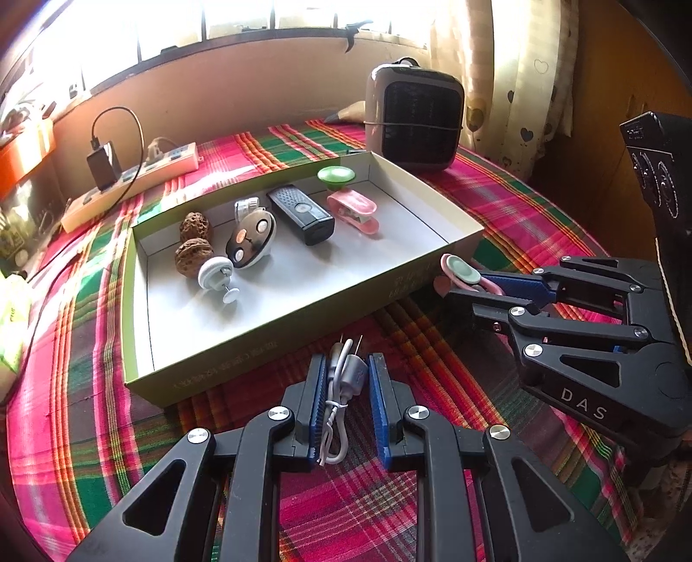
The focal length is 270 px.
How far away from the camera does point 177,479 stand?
0.05 meters

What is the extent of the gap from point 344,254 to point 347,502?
0.519ft

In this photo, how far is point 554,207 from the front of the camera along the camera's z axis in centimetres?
29.1

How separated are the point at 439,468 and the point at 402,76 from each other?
308 millimetres

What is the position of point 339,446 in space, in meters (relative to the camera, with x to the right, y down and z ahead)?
(-0.003, 0.070, 0.108)

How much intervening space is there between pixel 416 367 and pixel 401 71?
278mm

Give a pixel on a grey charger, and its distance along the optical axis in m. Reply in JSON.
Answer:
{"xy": [353, 374], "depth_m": 0.113}

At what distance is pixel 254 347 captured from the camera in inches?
4.67

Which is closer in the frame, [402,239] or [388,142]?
[402,239]

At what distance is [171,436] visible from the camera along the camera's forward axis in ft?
0.34

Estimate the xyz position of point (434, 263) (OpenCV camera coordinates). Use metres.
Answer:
(0.055, -0.019, 0.159)

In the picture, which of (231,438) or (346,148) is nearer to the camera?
(231,438)

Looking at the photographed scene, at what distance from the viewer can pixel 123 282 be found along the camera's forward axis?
124 millimetres

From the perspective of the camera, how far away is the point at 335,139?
37.1cm

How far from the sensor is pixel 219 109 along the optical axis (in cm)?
39.6

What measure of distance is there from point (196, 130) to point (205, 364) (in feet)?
1.73

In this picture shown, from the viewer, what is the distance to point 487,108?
0.37 meters

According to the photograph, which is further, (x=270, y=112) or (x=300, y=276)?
(x=270, y=112)
